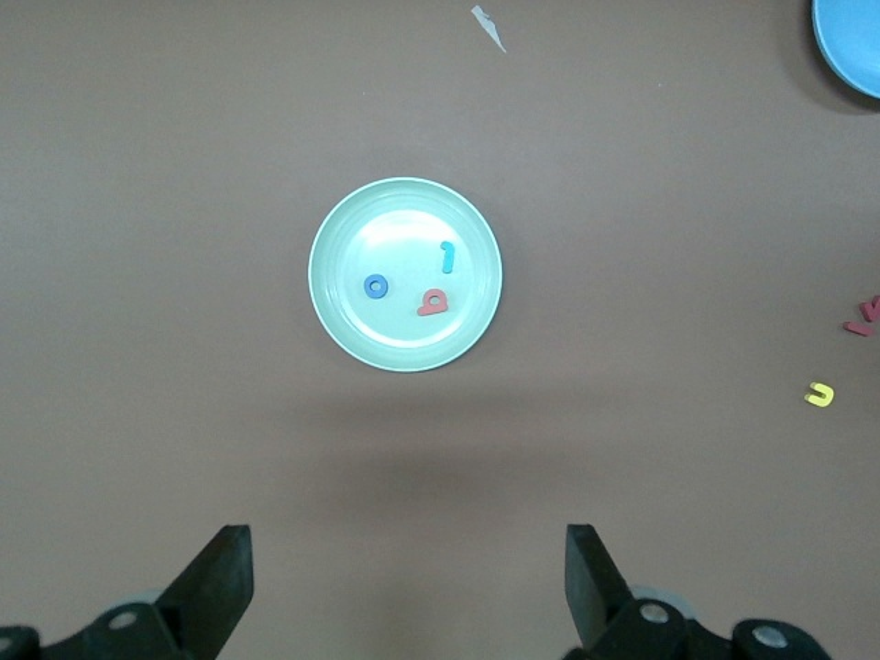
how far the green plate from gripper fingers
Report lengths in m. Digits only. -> 0.418
